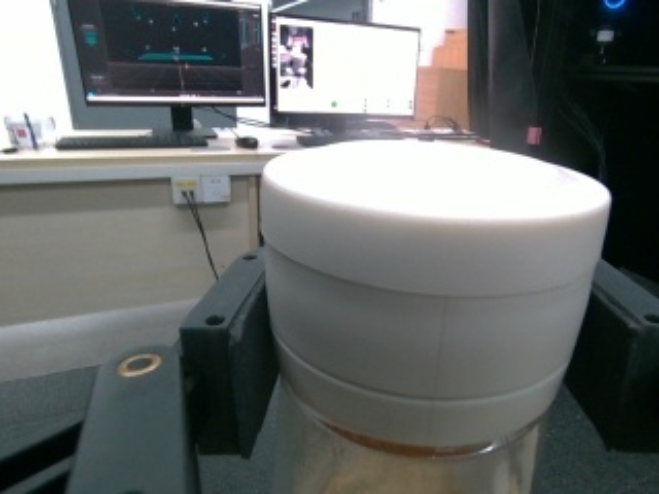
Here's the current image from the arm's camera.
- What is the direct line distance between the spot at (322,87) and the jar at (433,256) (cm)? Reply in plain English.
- About 179.7 cm.
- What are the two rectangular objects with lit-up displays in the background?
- Computer monitors
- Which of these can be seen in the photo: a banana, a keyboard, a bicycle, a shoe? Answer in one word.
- Keyboard
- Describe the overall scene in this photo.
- A dark gripper has its jaws on either side of a container in the foreground. Behind it is a desk with computer equipment against a wall. Dark material and equipment fill the right side of the background.
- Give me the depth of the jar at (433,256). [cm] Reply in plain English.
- It's 5.6 cm away.
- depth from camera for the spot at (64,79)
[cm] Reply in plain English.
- About 305.8 cm.
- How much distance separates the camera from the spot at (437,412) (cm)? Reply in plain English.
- Its depth is about 6.5 cm.
